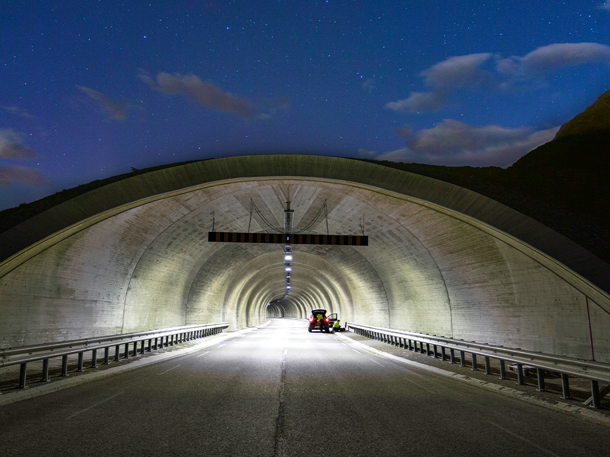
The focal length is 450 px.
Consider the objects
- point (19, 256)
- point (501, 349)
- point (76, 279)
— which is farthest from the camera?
point (76, 279)

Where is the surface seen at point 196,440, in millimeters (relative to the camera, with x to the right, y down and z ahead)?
(-1145, 2232, 4697)

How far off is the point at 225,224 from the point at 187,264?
14.3ft

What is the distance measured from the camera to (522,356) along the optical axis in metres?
9.29

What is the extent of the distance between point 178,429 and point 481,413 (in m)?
4.22

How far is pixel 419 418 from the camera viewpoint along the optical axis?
6.08 m

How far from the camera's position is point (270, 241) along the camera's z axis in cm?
1902

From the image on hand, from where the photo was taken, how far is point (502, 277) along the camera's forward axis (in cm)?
1525

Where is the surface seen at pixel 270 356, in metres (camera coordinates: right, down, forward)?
(-1.23, 4.47, 15.79)

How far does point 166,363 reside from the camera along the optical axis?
12879 mm

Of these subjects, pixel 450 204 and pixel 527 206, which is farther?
pixel 527 206

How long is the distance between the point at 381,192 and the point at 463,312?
6.61 metres

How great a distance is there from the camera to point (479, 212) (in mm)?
13530

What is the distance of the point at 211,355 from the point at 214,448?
12098 millimetres

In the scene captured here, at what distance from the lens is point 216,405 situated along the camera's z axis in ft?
21.9

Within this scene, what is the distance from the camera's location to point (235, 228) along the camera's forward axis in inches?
875

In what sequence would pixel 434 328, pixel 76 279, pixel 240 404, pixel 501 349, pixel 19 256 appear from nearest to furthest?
pixel 240 404
pixel 501 349
pixel 19 256
pixel 76 279
pixel 434 328

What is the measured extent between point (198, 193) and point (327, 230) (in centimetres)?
794

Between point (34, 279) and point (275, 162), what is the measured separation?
338 inches

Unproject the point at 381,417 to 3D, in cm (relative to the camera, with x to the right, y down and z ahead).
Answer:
(101, 253, 612)

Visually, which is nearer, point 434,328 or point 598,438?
point 598,438

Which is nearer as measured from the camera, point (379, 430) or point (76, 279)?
point (379, 430)

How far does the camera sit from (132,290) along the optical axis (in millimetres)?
19305
